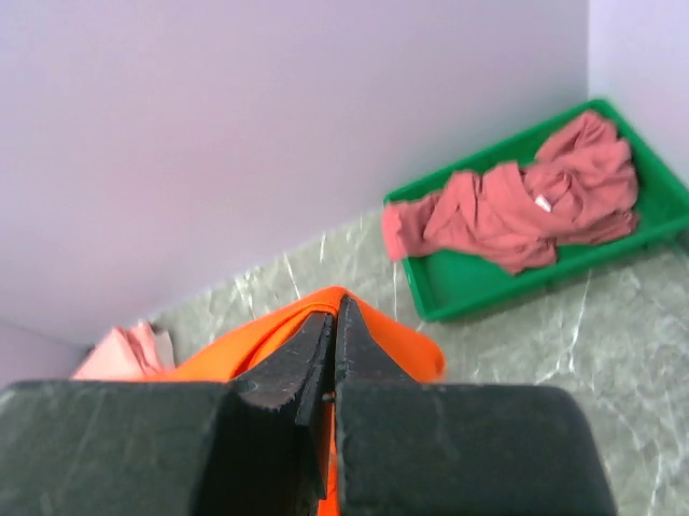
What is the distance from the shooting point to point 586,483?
2.9cm

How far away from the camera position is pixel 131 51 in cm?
50.4

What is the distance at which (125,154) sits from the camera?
61.3 centimetres

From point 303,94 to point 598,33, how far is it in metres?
0.41

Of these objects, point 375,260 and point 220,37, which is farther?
point 375,260

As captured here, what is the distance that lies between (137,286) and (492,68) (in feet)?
2.52

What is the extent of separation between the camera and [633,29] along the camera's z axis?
0.49m

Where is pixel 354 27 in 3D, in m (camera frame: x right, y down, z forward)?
(0.002, -0.289, 0.530)

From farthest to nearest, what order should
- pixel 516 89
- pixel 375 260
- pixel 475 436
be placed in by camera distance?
pixel 375 260, pixel 516 89, pixel 475 436

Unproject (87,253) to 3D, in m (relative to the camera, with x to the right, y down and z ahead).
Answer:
(-0.481, -0.005, 0.760)

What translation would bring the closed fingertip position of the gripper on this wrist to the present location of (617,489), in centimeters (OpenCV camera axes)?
(30.1, 24.3, 31.9)

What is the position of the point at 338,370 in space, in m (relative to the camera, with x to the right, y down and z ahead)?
(-0.003, 0.023, 0.085)

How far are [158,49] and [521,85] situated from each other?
0.51m

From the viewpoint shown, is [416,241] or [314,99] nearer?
[314,99]

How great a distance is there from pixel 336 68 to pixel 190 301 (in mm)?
592

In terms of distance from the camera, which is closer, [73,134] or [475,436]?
[475,436]

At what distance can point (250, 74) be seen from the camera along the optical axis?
553 millimetres

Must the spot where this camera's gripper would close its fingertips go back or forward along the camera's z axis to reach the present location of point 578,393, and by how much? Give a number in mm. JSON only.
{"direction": "forward", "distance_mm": 376}

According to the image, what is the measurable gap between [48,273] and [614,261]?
0.95 meters

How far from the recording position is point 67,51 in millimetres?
491

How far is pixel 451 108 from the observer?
654mm

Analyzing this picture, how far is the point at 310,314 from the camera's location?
0.415 feet

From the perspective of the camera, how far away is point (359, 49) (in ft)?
1.82

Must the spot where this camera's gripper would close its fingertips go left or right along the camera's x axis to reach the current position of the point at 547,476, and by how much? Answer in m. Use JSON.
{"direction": "right", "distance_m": 0.019}

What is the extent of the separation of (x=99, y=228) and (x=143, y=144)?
208 millimetres

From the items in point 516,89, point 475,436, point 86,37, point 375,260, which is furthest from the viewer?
point 375,260

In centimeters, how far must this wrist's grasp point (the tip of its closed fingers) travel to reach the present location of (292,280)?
67.4
